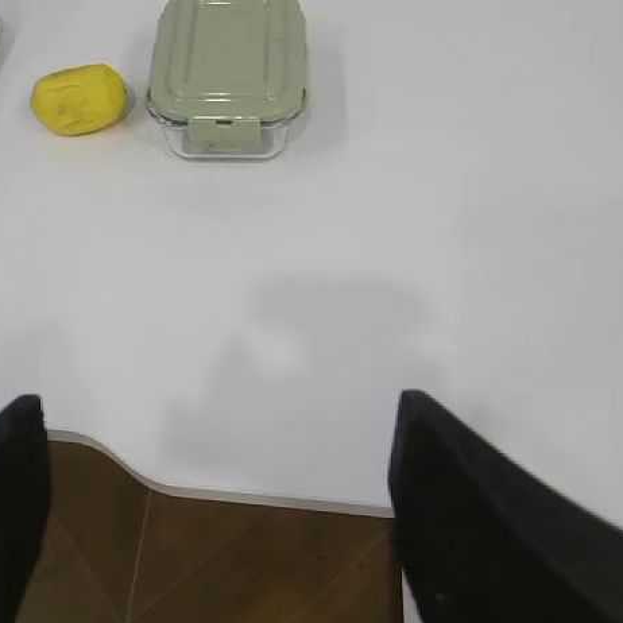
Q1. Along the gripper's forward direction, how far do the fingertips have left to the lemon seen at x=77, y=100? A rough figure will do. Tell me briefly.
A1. Roughly 39 centimetres.

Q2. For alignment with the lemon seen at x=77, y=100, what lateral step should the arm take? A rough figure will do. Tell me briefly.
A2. Close to 9 centimetres left.

